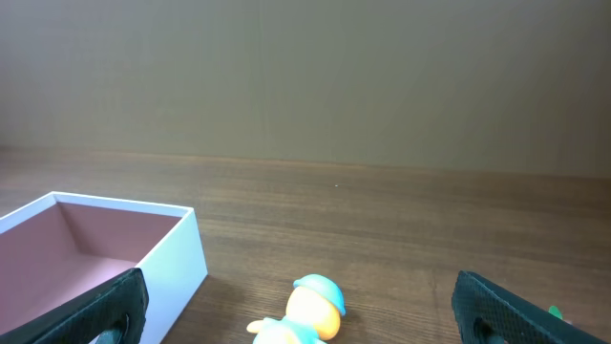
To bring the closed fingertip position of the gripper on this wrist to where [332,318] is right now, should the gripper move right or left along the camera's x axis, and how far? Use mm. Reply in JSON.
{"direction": "right", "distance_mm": 27}

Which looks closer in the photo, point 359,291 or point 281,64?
point 359,291

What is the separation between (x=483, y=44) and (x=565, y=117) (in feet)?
0.638

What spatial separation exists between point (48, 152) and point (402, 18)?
0.843 m

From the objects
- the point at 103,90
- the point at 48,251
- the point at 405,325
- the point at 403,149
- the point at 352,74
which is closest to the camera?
the point at 405,325

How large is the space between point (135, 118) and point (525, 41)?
764 millimetres

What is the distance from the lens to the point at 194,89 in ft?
2.079

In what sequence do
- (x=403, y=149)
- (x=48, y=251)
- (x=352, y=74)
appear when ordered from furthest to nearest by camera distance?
(x=403, y=149) > (x=352, y=74) > (x=48, y=251)

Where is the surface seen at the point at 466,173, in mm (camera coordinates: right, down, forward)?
(313, 5, 589)

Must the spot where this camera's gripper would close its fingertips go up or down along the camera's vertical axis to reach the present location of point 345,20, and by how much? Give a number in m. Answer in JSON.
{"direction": "up", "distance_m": 0.290}

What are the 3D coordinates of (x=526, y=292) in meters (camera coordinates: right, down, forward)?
(0.239, 0.130, 0.327)

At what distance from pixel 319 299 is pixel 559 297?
0.853ft

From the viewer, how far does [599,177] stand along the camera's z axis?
56.0 cm

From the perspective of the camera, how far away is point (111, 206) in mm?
339

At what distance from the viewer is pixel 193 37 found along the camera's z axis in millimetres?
587

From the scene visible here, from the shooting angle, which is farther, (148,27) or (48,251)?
(148,27)

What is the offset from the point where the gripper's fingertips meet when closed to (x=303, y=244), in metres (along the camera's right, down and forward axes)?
(0.001, 0.062, 0.317)

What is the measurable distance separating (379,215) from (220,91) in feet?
1.299

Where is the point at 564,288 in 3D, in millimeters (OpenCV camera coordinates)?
(284, 127, 333)

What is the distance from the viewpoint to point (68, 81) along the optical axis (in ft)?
2.237

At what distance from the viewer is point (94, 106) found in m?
0.698

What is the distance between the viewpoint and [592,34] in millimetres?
469

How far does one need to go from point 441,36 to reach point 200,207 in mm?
483

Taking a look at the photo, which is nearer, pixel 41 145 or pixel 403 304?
pixel 403 304

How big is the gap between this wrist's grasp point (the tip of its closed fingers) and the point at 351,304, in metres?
0.254

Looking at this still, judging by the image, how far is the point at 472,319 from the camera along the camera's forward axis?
0.279 ft

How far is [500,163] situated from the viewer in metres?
0.581
